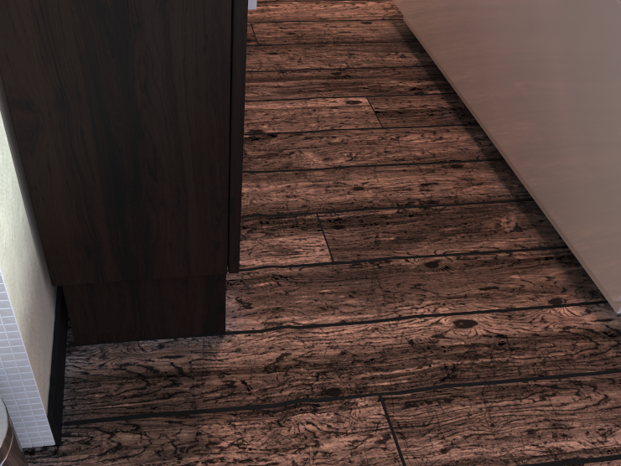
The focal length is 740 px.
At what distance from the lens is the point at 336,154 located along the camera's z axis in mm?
2220

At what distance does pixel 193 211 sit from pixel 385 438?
58 cm

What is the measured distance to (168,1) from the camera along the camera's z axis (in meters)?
1.05

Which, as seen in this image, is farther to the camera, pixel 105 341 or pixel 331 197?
pixel 331 197

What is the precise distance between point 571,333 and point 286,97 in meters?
1.22

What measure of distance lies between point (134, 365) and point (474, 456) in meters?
0.71

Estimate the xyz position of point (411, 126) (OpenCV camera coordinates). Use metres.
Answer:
(0.32, -0.34, 2.39)

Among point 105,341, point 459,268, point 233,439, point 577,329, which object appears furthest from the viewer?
point 459,268

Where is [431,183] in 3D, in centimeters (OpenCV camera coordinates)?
(34, -14, 214)

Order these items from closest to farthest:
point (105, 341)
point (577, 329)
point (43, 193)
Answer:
point (43, 193), point (105, 341), point (577, 329)

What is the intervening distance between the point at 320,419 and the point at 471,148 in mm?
1139

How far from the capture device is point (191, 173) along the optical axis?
49.9 inches

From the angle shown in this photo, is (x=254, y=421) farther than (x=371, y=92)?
No

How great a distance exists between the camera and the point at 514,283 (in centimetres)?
184

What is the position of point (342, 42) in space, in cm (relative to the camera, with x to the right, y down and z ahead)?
(12, -73, 284)

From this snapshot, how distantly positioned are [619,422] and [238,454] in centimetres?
78

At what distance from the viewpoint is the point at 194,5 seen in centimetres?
106

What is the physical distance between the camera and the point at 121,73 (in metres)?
1.11

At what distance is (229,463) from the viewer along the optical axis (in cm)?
139

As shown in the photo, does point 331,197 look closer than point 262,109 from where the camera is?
Yes

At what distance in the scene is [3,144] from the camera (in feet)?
3.67

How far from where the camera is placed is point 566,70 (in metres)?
1.73

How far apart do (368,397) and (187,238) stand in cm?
50
